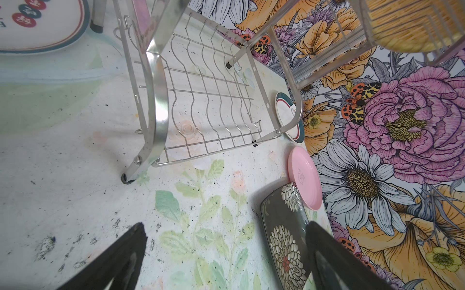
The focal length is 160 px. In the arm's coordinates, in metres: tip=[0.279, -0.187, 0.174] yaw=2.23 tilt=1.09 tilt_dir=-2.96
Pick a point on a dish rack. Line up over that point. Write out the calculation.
Dish rack: at (160, 110)
Going straight down, the gripper lands at: (141, 227)
Gap right in the picture ≈ -0.042 m (measured in the arm's xy plane; from this camera angle, the point appears right of the landing spot)
Gap up in the picture ≈ 0.078 m
Picture right, in the arm's axes = (cos(yaw), sin(yaw)) = (cos(2.23), sin(2.23)) = (-0.612, 0.790)
Picture up, in the arm's axes = (-sin(yaw), cos(yaw)) = (-0.790, -0.612)
Move = gap right * picture right + gap up * picture up = -0.042 * (-0.612, 0.790) + 0.078 * (-0.790, -0.612) = (-0.036, -0.081) m
Goal = tip + move = (0.279, -0.187) + (-0.036, -0.081) = (0.243, -0.268) m
Length of the move = sqrt((-0.036)^2 + (-0.081)^2) = 0.089 m
Already lined up (within 0.02 m)? 0.089 >= 0.02, so no
